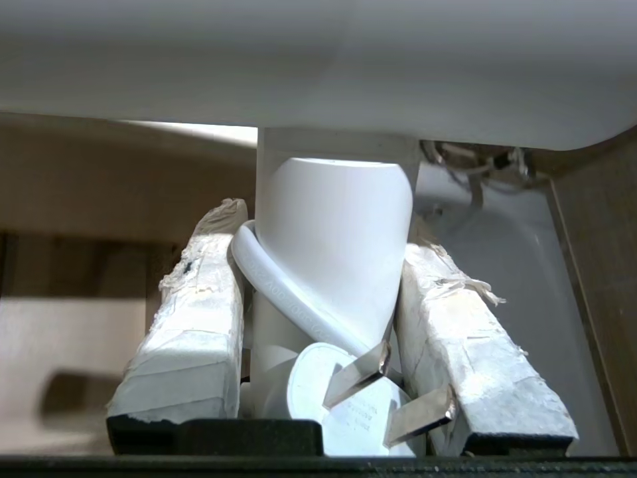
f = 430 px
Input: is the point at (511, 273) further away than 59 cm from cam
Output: yes
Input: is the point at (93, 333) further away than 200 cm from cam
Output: no
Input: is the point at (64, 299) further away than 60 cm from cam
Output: yes
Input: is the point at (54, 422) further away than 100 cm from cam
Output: no
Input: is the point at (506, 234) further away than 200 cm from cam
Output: no
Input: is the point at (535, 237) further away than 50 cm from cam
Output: yes
